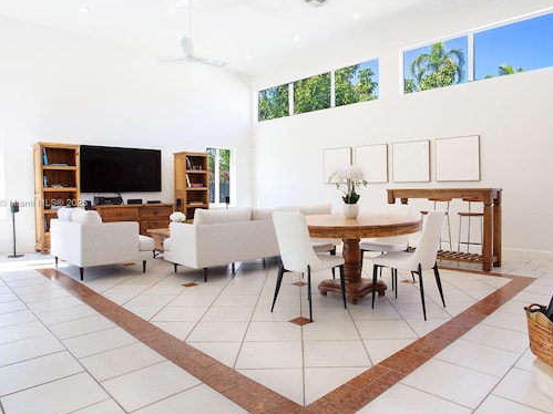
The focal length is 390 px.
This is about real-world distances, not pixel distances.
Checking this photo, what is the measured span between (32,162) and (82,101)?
1.43 m

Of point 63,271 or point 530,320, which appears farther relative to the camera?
point 63,271

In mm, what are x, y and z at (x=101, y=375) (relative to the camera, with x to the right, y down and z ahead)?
(-987, 956, 2302)

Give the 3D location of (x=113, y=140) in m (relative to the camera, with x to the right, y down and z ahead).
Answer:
(-3.20, -1.33, 7.96)

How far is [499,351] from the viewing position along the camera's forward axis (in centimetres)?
244

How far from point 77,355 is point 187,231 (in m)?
2.13

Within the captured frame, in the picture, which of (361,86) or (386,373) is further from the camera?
(361,86)

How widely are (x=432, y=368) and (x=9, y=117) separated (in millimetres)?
7470

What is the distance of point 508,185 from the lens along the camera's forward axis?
586cm

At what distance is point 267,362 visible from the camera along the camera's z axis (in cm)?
240

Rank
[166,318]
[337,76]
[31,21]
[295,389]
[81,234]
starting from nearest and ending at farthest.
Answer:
[295,389] < [166,318] < [81,234] < [31,21] < [337,76]

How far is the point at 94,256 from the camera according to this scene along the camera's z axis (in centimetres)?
484

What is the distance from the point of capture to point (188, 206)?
27.9ft

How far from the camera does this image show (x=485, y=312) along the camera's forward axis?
3206 mm

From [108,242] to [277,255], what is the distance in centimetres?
209

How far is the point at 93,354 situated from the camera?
8.55ft

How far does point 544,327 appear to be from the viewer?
1.96m

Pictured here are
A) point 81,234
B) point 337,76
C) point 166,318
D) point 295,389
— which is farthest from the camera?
point 337,76

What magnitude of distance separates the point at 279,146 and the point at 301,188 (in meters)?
1.23

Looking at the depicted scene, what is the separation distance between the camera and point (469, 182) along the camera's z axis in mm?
6252

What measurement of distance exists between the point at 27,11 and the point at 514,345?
807 centimetres

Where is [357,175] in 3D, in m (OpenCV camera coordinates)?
(0.78, -0.30, 3.72)

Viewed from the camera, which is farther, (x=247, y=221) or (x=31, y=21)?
(x=31, y=21)
